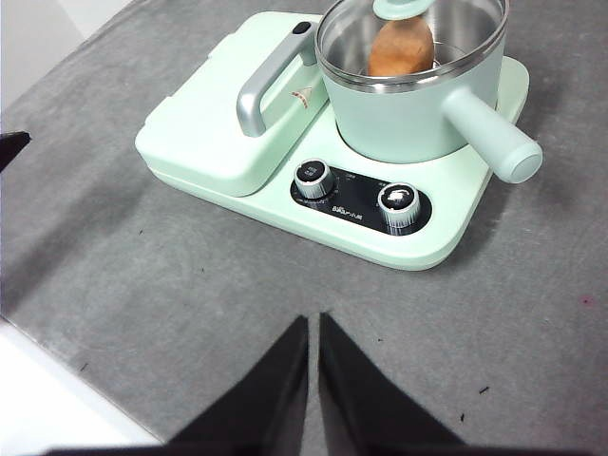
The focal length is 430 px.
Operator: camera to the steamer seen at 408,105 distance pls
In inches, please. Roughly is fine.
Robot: Around 13 inches
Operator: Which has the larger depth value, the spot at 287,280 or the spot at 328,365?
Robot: The spot at 287,280
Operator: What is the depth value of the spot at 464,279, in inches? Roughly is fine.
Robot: Around 15 inches
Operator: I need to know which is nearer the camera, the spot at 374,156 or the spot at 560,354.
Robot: The spot at 560,354
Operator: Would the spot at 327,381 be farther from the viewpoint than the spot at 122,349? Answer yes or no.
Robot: No
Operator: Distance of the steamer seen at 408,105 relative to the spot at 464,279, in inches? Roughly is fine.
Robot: Around 6 inches
